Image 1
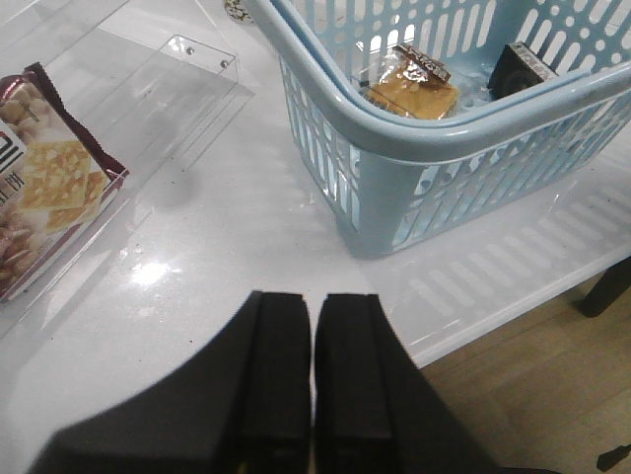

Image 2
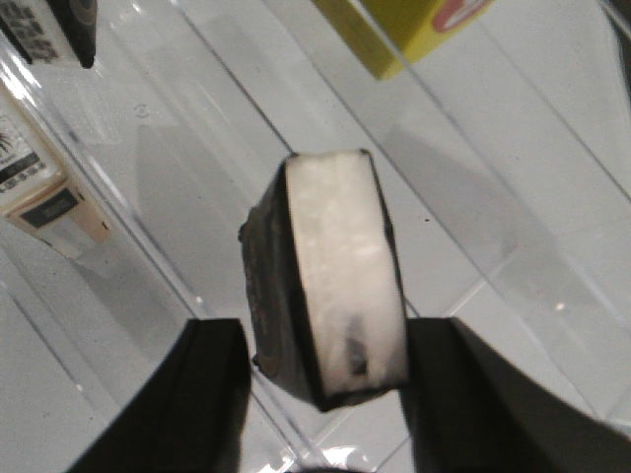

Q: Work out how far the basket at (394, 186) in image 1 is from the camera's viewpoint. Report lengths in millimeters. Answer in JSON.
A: {"answer_mm": 307}
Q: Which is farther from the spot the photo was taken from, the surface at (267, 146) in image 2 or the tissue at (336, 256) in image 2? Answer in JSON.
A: {"answer": "surface at (267, 146) in image 2"}
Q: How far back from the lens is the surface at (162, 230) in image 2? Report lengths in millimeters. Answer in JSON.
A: {"answer_mm": 249}
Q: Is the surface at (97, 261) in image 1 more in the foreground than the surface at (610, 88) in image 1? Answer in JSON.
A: {"answer": false}
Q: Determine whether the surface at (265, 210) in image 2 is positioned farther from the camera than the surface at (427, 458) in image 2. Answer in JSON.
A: {"answer": true}
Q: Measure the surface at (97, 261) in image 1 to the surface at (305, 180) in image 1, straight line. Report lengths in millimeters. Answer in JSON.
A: {"answer_mm": 193}
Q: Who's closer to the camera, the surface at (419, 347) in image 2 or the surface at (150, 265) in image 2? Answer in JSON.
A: {"answer": "surface at (419, 347) in image 2"}
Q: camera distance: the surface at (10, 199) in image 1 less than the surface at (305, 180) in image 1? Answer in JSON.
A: {"answer": true}
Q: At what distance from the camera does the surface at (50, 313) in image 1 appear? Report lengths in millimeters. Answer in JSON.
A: {"answer_mm": 377}
